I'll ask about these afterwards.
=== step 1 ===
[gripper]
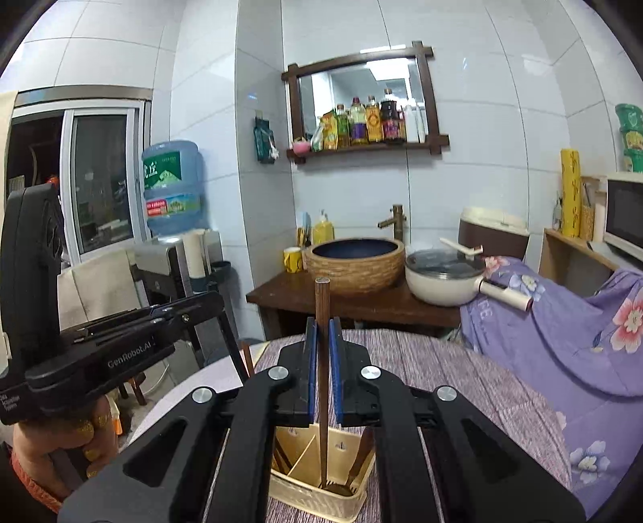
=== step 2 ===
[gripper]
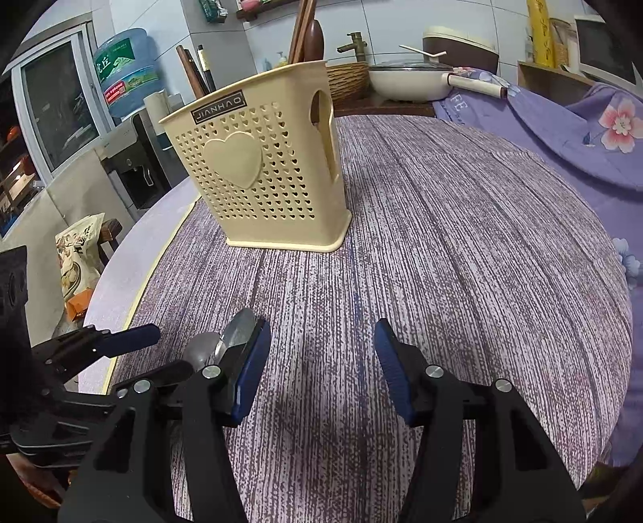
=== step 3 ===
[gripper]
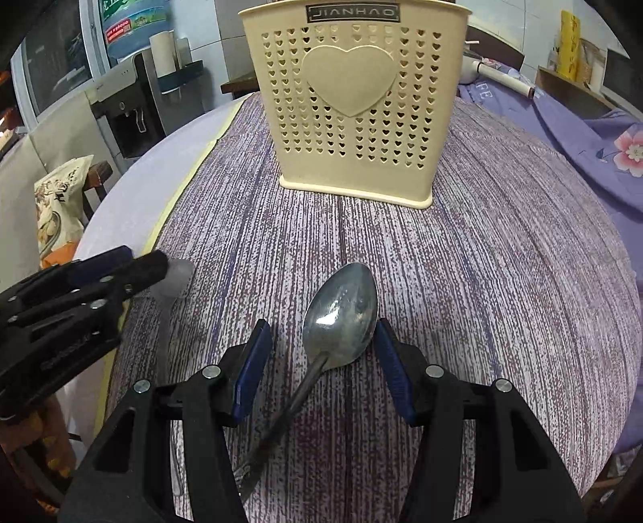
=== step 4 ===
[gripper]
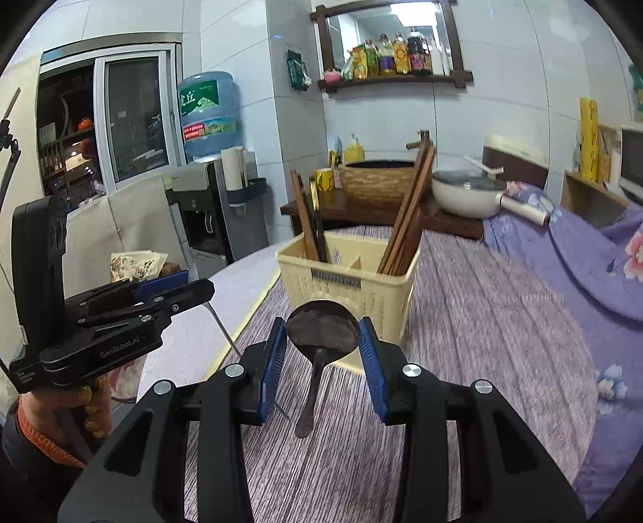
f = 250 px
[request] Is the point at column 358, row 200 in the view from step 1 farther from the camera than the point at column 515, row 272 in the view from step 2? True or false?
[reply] True
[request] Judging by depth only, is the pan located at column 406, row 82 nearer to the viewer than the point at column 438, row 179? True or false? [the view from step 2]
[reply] False
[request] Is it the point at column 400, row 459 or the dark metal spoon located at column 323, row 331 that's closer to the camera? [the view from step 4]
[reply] The dark metal spoon located at column 323, row 331
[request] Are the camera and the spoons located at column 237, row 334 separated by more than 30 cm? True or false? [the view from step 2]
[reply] False
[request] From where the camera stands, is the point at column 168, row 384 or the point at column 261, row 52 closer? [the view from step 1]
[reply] The point at column 261, row 52
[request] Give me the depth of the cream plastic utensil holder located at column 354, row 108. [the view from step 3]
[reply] 13.5 cm
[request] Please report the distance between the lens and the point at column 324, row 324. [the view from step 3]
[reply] 11.0 cm
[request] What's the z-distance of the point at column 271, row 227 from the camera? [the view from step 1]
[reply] 111.8 cm
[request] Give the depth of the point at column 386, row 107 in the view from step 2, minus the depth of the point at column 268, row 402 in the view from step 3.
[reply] 50.2 cm
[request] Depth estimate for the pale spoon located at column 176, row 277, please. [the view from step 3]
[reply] 15.8 cm
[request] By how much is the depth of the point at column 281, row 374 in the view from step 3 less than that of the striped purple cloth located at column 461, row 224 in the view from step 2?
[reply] 9.1 cm
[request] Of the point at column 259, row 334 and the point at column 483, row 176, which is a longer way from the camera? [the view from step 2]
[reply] The point at column 483, row 176
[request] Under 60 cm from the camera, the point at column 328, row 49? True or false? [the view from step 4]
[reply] False
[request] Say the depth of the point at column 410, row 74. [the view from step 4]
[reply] 81.5 cm
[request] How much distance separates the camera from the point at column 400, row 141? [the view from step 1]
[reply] 89.4 cm
